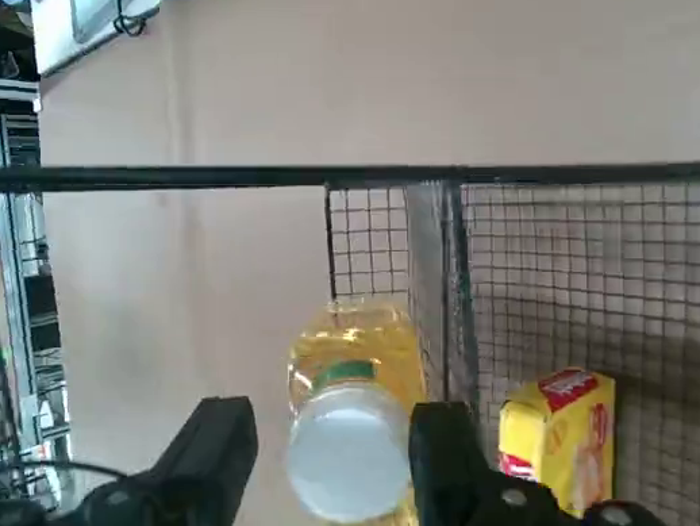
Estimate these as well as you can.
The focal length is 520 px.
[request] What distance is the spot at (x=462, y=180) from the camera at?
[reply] 0.172 meters
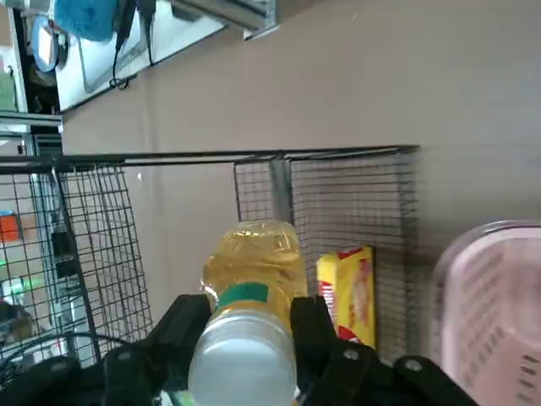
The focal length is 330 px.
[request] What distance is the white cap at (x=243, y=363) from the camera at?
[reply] 0.106 meters
